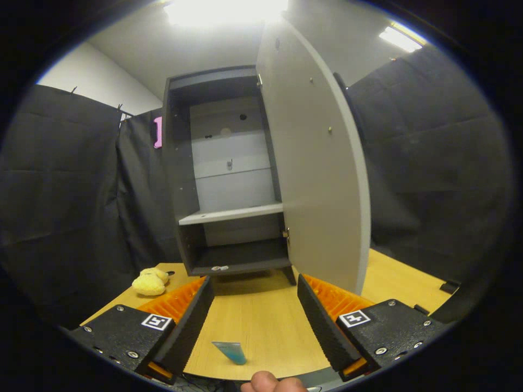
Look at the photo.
The z-distance from the camera to the yellow plush toy at (150, 282) is 47.1 cm.
The depth of the spot at (127, 176) is 82.8 cm.
Between the spot at (292, 293) and the spot at (169, 228), the nearer to the camera turns out to be the spot at (292, 293).
From the camera's viewpoint, the farther of the spot at (200, 121) and the spot at (160, 236) is the spot at (160, 236).
The spot at (359, 300) is at a depth of 8.4 cm.
The scene depth at the spot at (139, 134) is 84.4 cm.
